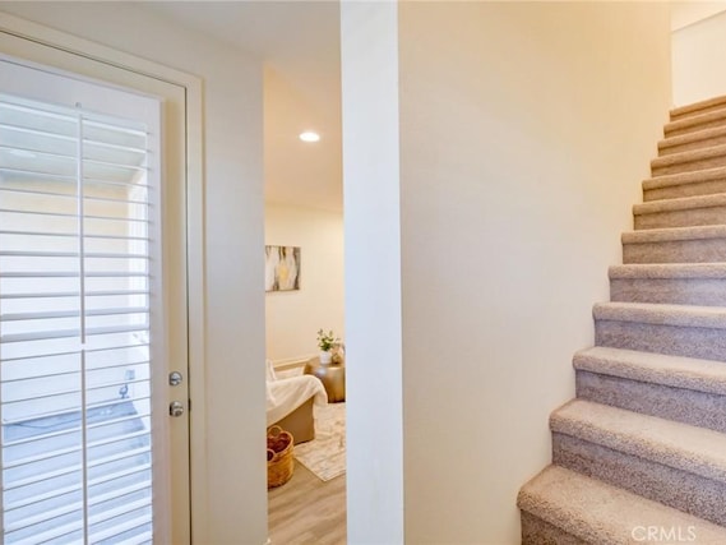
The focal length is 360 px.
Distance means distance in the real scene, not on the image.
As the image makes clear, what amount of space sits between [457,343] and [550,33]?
123cm

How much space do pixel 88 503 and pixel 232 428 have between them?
564mm

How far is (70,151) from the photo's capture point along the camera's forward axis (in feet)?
4.31

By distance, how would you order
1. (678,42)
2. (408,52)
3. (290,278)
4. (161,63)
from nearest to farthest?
(408,52)
(161,63)
(678,42)
(290,278)

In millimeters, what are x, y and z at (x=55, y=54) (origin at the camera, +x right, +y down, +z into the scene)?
(-1090, -776, 1337)

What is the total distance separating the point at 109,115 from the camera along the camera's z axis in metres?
1.39

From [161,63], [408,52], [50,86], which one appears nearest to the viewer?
[408,52]

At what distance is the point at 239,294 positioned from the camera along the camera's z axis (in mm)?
1785

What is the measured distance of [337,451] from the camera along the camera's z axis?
3.29 metres

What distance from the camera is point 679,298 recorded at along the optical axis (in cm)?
149

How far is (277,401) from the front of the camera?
127 inches

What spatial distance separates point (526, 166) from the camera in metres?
1.17

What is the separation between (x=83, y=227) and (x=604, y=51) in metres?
2.36

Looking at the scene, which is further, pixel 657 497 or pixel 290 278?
pixel 290 278

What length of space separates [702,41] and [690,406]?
4.58 m

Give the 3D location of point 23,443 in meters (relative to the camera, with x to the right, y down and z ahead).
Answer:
(-1.10, 0.56, 1.23)

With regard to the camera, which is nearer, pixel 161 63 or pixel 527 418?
pixel 527 418

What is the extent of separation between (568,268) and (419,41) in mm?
1007

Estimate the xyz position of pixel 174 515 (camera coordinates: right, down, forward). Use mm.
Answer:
(-798, 1029, 1574)

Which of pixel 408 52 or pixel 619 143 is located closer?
pixel 408 52

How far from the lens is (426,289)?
2.76ft

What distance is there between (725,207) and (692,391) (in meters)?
1.06

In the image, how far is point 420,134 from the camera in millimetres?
837
